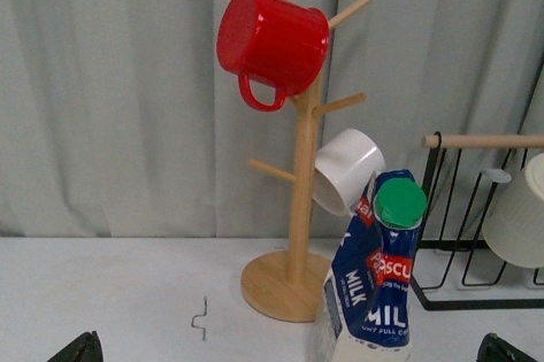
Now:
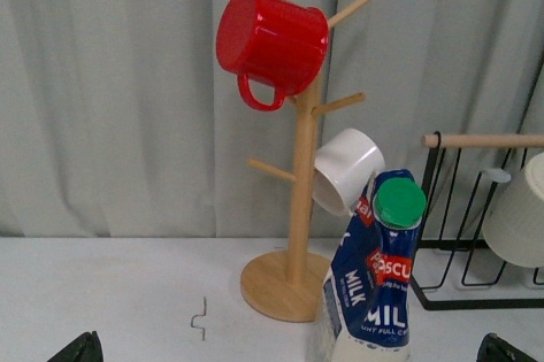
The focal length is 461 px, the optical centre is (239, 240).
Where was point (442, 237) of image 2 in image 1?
[442, 237]
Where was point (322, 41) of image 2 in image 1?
[323, 42]
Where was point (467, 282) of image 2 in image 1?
[467, 282]
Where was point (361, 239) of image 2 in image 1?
[362, 239]
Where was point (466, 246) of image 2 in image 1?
[466, 246]
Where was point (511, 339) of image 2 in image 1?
[511, 339]
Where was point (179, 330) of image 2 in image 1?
[180, 330]
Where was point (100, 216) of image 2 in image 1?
[101, 216]
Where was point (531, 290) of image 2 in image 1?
[532, 290]
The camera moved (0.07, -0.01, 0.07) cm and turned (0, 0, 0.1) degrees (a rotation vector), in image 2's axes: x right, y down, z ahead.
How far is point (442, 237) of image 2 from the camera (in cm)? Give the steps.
Same point in image 1: (442, 237)
Lens distortion: small
Corrected for the turn = (442, 237) rotated by (0, 0, -0.1) degrees = (442, 237)
Shift in x = 442 - 442 = 0 px, too small to triangulate
Depth: about 60.8 cm
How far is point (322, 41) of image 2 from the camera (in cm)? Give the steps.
Same point in image 1: (323, 42)
Lens distortion: small
Corrected for the turn = (323, 42) rotated by (0, 0, -0.1) degrees = (323, 42)
Shift in x = 323 - 322 = 1 px, too small to triangulate
Depth: about 36.3 cm
